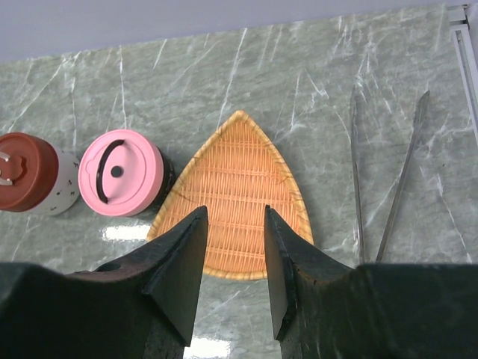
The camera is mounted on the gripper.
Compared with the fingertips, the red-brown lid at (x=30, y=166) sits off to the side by 29.8 cm to the left.
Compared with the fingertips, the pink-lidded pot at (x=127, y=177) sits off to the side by 15.6 cm to the left.
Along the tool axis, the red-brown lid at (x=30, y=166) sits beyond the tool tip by 19.2 cm.
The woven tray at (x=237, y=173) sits 29.0 cm from the gripper's fingertips.
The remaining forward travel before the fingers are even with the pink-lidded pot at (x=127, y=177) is 17.4 cm.
